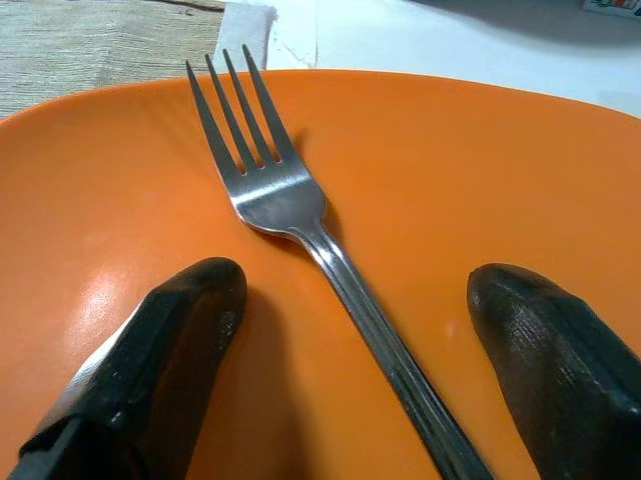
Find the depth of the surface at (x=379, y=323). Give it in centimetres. about 9.5 cm
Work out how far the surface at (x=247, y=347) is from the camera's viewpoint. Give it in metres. about 0.096 m
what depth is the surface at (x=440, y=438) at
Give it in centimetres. about 8.1 cm
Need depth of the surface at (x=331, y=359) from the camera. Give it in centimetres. about 9.3 cm
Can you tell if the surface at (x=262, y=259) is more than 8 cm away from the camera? yes
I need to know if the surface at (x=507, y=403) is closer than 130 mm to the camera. yes
